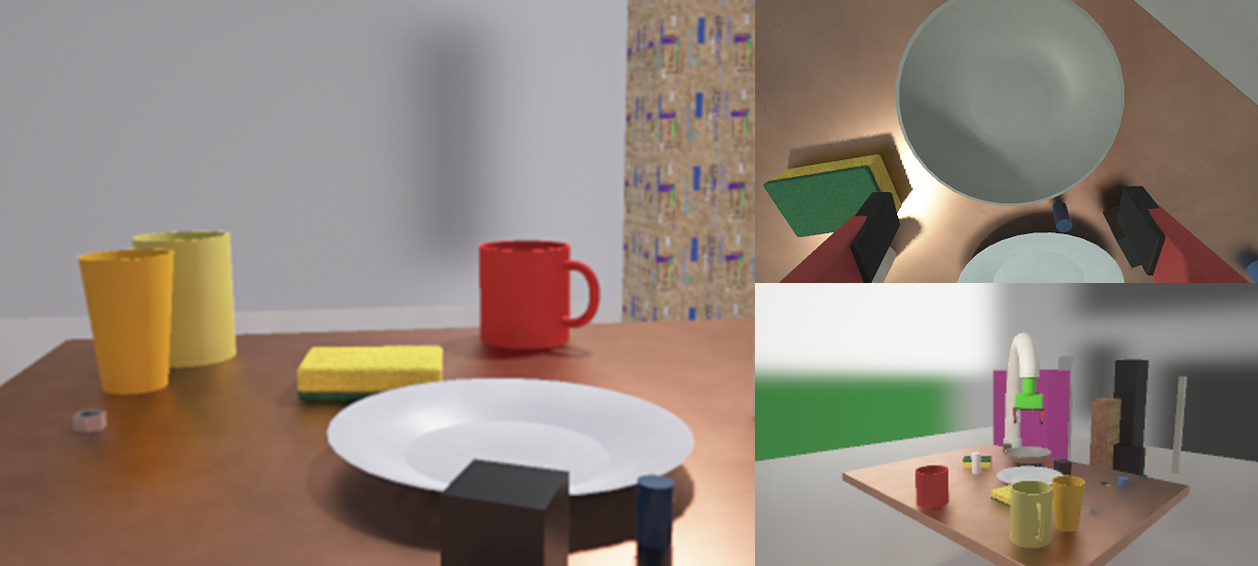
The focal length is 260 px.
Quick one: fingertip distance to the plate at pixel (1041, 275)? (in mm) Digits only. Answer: 276
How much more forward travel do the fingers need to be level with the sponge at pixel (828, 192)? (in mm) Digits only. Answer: 124
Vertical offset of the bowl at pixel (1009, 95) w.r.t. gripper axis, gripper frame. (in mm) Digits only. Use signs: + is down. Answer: -6
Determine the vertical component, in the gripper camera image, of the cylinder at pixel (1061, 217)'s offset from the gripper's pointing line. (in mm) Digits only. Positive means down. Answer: +118
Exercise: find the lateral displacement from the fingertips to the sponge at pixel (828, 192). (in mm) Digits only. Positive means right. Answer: -176
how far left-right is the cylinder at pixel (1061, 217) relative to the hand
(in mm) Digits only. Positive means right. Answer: +56
